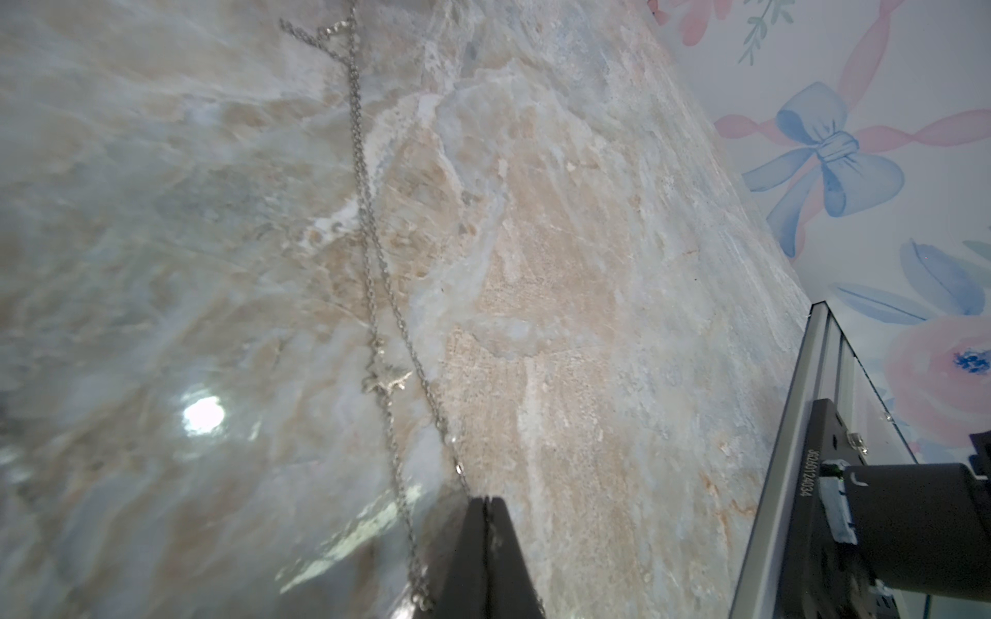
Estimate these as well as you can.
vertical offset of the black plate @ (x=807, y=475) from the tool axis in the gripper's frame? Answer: down: 3.9 inches
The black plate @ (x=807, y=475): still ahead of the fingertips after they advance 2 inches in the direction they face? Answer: yes
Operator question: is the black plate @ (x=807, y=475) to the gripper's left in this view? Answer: no
